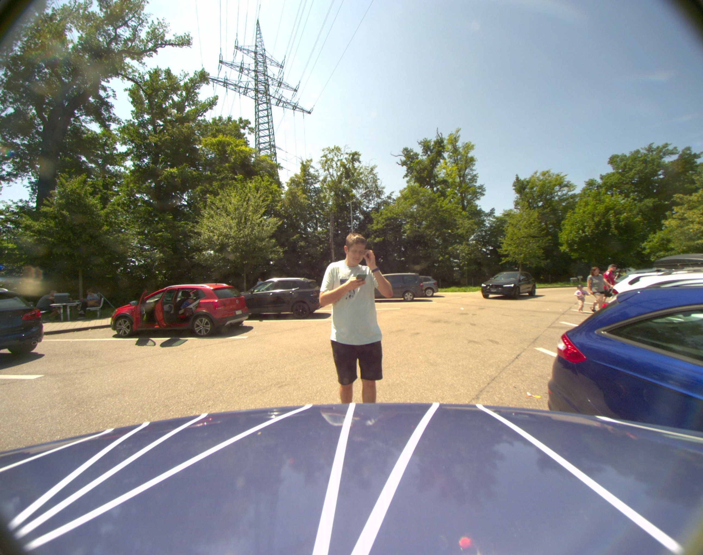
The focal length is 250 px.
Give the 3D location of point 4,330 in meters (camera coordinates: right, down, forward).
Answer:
(-7.12, 1.02, 5.04)

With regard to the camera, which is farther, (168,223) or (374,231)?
(374,231)

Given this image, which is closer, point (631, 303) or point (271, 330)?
point (631, 303)

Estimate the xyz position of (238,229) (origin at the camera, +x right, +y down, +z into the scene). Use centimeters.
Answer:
(-758, -335, 1634)

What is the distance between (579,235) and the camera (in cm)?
2477

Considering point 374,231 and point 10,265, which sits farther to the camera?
point 374,231

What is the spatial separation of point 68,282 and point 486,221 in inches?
1836

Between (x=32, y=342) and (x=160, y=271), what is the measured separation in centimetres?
1626

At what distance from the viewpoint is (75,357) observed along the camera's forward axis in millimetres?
5853

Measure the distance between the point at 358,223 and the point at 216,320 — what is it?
25043 mm

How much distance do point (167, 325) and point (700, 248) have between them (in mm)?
25593

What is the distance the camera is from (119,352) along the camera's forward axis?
612 cm

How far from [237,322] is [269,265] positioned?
15.5m

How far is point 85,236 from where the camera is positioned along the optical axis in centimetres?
1171

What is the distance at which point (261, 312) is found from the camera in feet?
31.2

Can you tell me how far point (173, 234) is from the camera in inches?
795

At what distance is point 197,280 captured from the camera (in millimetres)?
20329

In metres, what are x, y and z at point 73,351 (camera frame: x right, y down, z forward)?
(-7.20, 1.83, 6.36)

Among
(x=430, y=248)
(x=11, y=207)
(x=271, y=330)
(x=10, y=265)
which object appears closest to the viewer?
(x=271, y=330)

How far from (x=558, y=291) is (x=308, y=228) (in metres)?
23.6

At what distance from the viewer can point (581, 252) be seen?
2598 cm

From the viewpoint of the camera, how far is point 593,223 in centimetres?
2375

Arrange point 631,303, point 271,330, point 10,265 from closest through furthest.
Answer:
point 631,303, point 271,330, point 10,265
